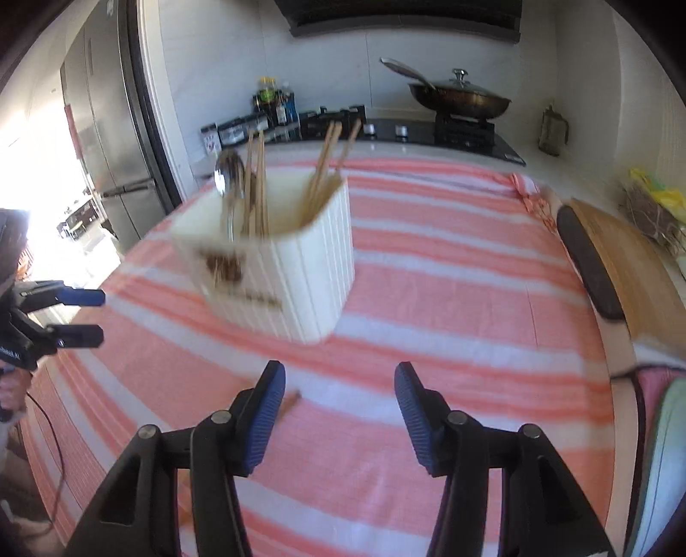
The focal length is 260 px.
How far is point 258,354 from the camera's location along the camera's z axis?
25.5cm

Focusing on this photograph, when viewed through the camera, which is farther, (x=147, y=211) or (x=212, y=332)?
(x=147, y=211)

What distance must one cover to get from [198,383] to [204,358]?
0.102 ft

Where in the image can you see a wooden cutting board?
(622, 266)

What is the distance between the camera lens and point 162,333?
0.284 m

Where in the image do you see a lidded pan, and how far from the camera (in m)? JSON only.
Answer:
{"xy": [461, 99], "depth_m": 0.480}

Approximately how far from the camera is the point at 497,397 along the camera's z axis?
193 mm

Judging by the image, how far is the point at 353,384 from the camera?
225 millimetres

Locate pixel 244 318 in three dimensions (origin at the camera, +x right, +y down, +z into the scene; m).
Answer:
(-0.096, 0.023, 0.258)

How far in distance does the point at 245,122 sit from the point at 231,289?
2.821 feet

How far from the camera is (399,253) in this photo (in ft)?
1.117

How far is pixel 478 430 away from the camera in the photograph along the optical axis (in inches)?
2.61

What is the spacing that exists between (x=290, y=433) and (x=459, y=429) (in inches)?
6.62

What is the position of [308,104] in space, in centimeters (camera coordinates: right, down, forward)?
(-13.6, -86.8, 95.9)

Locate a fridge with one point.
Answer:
(112, 142)

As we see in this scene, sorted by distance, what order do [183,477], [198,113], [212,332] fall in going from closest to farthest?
1. [183,477]
2. [212,332]
3. [198,113]

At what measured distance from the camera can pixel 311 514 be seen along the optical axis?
148mm

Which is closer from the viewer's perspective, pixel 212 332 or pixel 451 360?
pixel 451 360

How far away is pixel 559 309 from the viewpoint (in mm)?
238

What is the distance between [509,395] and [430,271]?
175 millimetres
